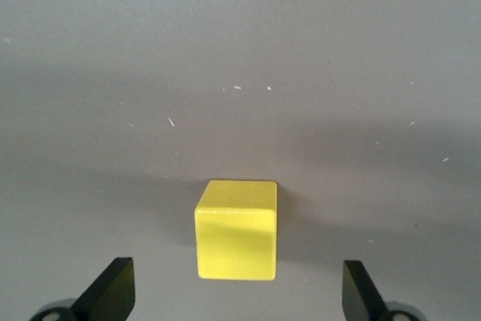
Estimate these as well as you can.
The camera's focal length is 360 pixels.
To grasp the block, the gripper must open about two inches.
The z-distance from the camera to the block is nine inches.
